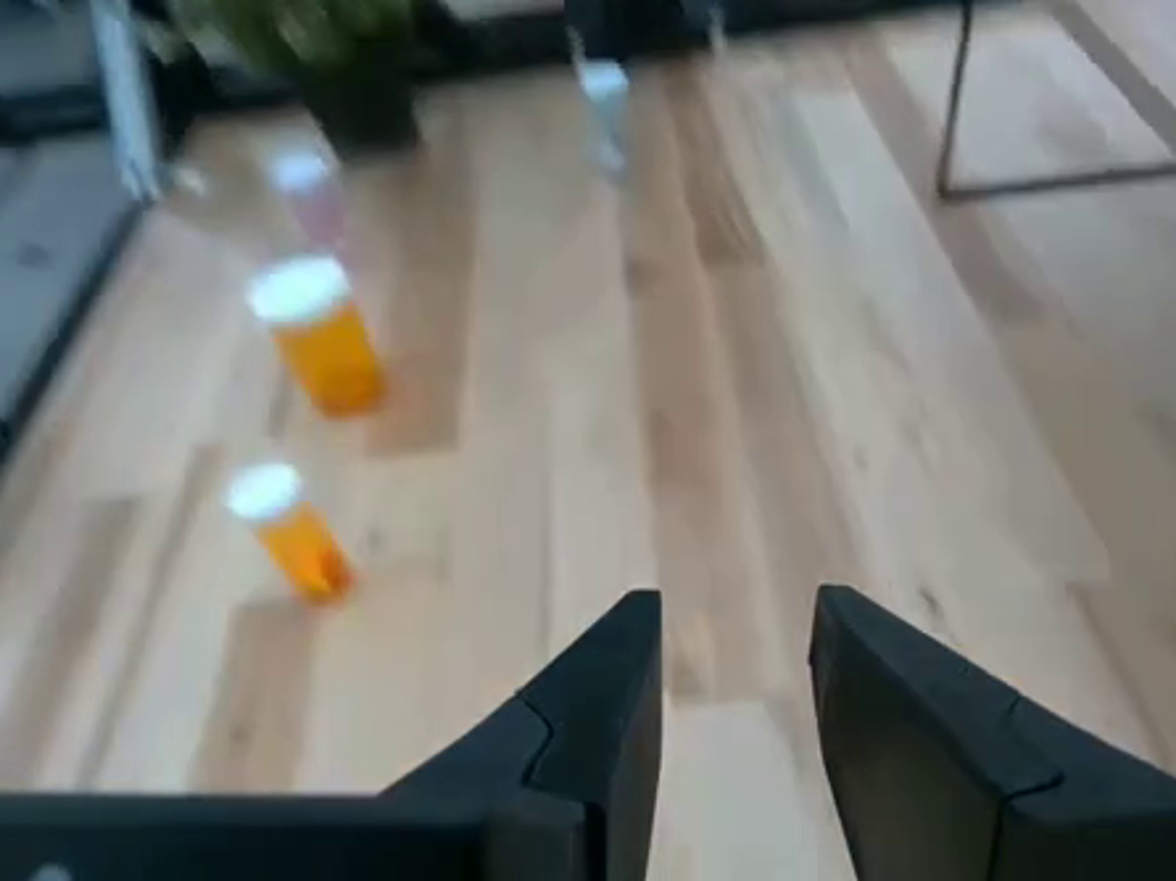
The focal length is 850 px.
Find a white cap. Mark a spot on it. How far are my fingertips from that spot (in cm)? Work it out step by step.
Where the fingertips would meet: at (742, 621), depth ≈ 10.9 cm
White cap: at (299, 288), depth ≈ 38.5 cm
Ahead = object depth - fingertip depth = 38.5 - 10.9 = 27.6 cm
Right of the fingertips ≈ -17.6 cm
Down from the fingertips ≈ -10.5 cm
Distance = √(ahead² + right² + down²) = √(27.6² + (-17.6)² + (-10.5)²) = 34.4 cm
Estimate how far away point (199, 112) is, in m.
0.670
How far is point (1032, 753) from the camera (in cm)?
6.3
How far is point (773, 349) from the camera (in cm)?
42.5
